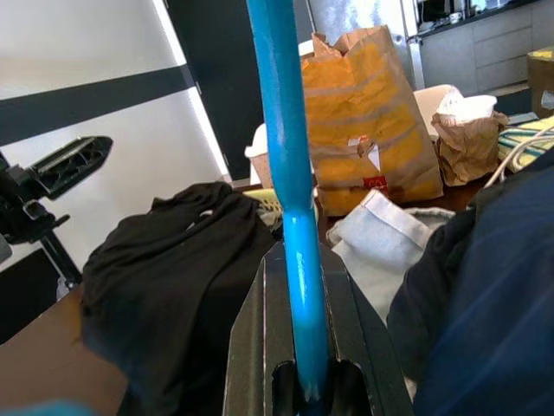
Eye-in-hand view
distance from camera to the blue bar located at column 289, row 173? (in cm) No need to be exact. 6 cm
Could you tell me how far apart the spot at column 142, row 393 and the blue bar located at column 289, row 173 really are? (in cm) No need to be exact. 31 cm
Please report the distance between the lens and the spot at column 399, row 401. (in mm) 62 mm
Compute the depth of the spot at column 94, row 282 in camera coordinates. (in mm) 355 mm
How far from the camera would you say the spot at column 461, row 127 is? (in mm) 531 mm
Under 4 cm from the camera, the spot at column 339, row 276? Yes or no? no
